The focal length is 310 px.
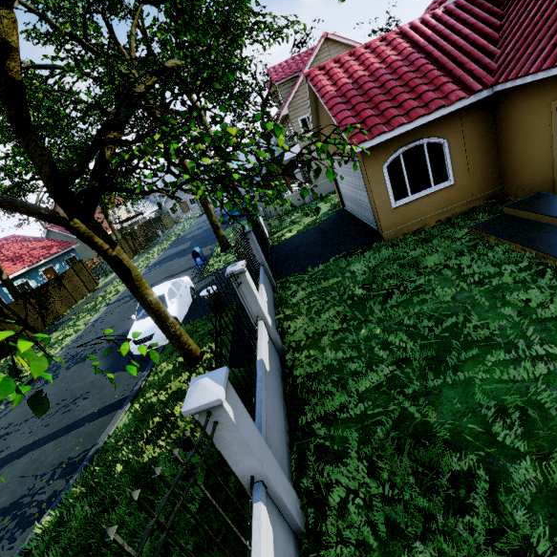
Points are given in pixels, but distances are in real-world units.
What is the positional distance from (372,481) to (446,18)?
13.3 m

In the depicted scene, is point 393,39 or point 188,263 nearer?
point 393,39

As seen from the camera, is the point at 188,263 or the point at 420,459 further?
the point at 188,263

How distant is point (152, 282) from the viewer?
66.4 feet

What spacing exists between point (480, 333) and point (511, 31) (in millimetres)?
8852

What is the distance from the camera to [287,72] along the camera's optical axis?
22.4 meters

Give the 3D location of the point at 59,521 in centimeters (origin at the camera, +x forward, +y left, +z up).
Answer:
(552, 404, -448)

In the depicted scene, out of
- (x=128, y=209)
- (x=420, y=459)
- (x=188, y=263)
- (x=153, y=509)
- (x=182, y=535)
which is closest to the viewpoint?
(x=420, y=459)

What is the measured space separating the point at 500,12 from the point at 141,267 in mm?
26648

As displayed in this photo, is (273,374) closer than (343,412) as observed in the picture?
No

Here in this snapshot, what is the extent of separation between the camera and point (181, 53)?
21.6ft

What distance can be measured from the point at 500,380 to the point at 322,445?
2.92 meters

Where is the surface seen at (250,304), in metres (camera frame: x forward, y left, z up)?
(6.68, 0.61, -0.57)

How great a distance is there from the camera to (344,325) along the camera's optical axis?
704 cm

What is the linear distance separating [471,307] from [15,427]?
13432mm

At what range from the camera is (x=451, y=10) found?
10215mm

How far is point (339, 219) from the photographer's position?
46.4 ft

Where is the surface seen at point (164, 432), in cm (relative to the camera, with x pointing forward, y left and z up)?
(637, 240, -325)

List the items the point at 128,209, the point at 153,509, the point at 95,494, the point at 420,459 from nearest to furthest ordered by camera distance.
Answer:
the point at 420,459 < the point at 153,509 < the point at 95,494 < the point at 128,209

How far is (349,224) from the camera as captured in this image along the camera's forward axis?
1286 cm

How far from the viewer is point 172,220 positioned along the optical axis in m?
49.6

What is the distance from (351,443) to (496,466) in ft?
6.21

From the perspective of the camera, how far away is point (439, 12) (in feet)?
33.9
